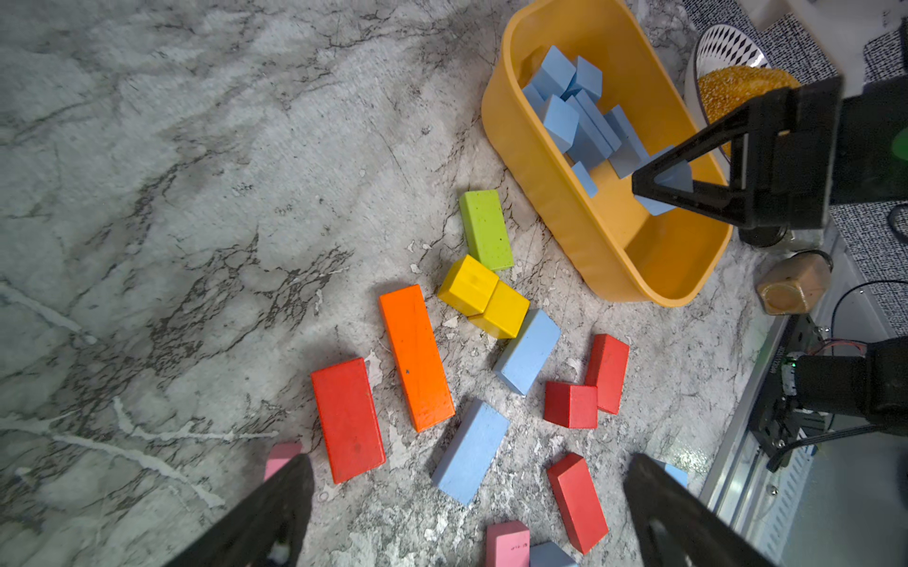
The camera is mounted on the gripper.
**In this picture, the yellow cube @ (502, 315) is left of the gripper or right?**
right

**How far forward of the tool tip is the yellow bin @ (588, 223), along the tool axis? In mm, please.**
166 millimeters

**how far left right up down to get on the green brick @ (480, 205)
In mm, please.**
right by 13 millimeters and up by 31 millimeters

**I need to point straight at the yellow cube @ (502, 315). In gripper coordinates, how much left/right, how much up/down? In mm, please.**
right by 27 millimeters and down by 28 millimeters

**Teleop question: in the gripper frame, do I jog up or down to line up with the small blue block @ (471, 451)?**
down

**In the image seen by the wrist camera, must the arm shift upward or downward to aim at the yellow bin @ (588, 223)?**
up

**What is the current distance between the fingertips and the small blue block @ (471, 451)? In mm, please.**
129 millimeters

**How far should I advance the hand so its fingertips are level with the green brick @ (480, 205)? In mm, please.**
179 millimeters

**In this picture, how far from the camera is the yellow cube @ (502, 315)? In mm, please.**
220 millimeters

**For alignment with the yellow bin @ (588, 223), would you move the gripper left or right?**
right

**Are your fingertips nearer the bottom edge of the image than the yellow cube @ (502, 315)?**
yes

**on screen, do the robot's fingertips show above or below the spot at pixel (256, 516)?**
above

